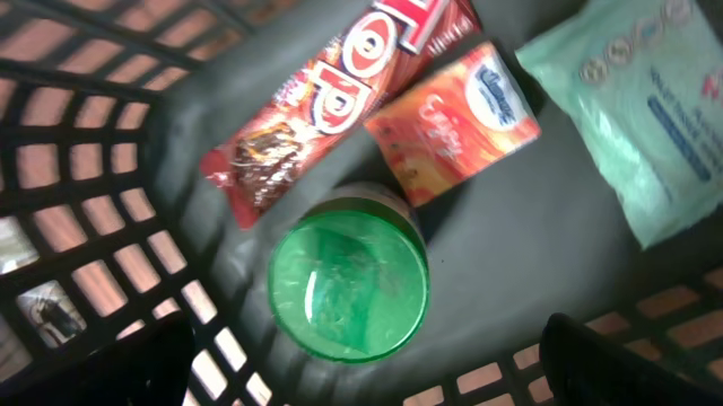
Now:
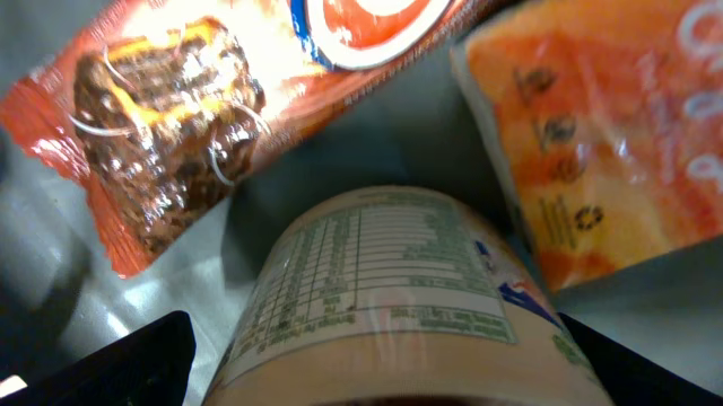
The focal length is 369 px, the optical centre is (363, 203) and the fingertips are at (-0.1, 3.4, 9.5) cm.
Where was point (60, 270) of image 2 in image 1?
[211, 233]
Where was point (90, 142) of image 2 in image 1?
[237, 170]
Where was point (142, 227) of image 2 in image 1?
[254, 202]
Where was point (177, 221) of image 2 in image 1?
[270, 199]
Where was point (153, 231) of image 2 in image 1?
[258, 204]
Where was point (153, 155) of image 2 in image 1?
[260, 172]
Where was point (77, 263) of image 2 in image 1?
[218, 230]
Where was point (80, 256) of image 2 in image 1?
[220, 227]
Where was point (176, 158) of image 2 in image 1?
[270, 172]
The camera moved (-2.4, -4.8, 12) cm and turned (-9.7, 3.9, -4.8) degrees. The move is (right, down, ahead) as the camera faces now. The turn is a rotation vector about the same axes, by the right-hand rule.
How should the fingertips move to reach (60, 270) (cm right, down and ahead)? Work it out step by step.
Match in image 1: (211, 233)
Lens distortion: small
Corrected for the turn = (211, 233) rotated by (9.7, -3.9, 4.8) degrees = (181, 156)
Shift in x = 181 − 60 = 121 px
Pixels from centre = 181 − 363 = -182 px
Depth = (focal length × move right − pixels from centre × move ahead) ÷ shift = (369 × (-2.4) − (-182) × 12) ÷ 121 = (-885.6 − (-2184)) ÷ 121 = 1298.4 ÷ 121 = 10.7 cm
Right of the camera ≈ -9.0 cm
Down from the camera ≈ 2.0 cm
From the fingertips = (right, down, depth) − fingertips = (-9.0, 2.0, 10.7) − (-0.1, 3.4, 9.5) = (-8.9, -1.4, 1.2) cm
Between the fingers? no
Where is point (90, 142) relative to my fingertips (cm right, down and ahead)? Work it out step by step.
Match in image 1: (237, 170)
Lens distortion: small
Corrected for the turn = (237, 170) rotated by (9.7, -3.9, 4.8) degrees = (210, 91)
Shift in x = 210 − 90 = 120 px
Pixels from centre = 210 − 363 = -153 px
Depth = (focal length × move right − pixels from centre × move ahead) ÷ shift = (369 × (-2.4) − (-153) × 12) ÷ 120 = (-885.6 − (-1836)) ÷ 120 = 950.4 ÷ 120 = 7.9 cm
Right of the camera = (x − centre x) × depth ÷ focal length = (90 − 363) × 7.9 ÷ 369 = -5.8 cm
Down from the camera = (y − centre y) × depth ÷ focal length = (142 − 203) × 7.9 ÷ 369 = -1.3 cm
From the fingertips = (right, down, depth) − fingertips = (-5.8, -1.3, 7.9) − (-0.1, 3.4, 9.5) = (-5.7, -4.7, -1.6) cm
Between the fingers? no
